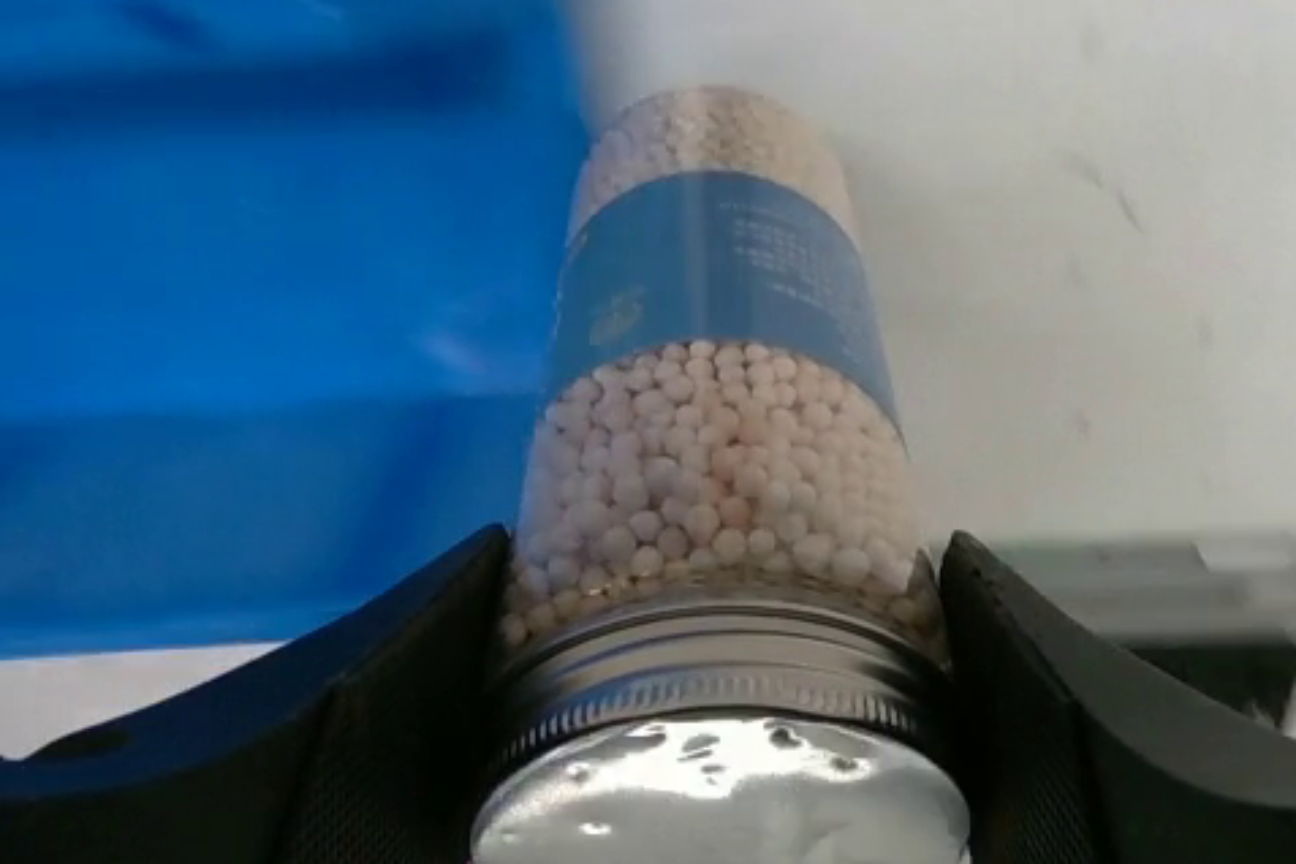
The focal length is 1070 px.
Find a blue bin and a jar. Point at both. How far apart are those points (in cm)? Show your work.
Blue bin: pixel (245, 142), depth: about 31.9 cm
Jar: pixel (724, 772), depth: about 10.5 cm
Offset in the image plane: about 19.7 cm
Depth offset = 31.9 - 10.5 = 21.4 cm
Total distance = sqrt(offset in the image plane^2 + depth offset^2) = sqrt(19.7^2 + 21.4^2) = 29.1 cm
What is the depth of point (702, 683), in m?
0.102
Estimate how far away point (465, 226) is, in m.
0.334
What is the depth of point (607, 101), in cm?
32.1
